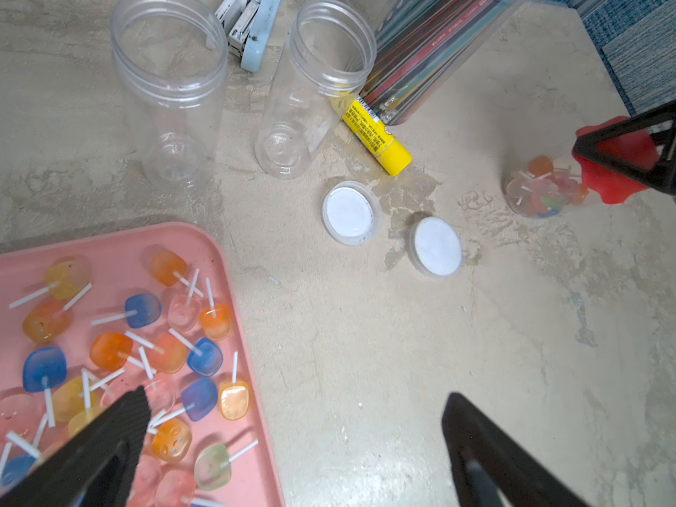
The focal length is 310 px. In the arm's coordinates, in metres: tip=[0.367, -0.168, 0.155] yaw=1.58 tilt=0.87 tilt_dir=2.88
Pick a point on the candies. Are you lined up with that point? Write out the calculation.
Candies: at (544, 184)
Where the gripper would land, going straight down: (240, 381)
Error right in the image ~ 0.294 m
Error up in the image ~ 0.166 m
Image right, in the arm's axes = (cos(yaw), sin(yaw)) = (cos(1.58), sin(1.58)) = (-0.009, 1.000)
Image up, in the arm's axes = (-sin(yaw), cos(yaw)) = (-1.000, -0.009)
Move = error right * image right + error up * image up = 0.294 * (-0.009, 1.000) + 0.166 * (-1.000, -0.009) = (-0.169, 0.293) m
Target = tip + move = (0.367, -0.168) + (-0.169, 0.293) = (0.198, 0.125) m
Distance to move = sqrt((-0.169)**2 + 0.293**2) = 0.338 m
Lined up (within 0.02 m)? 0.338 >= 0.02, so no
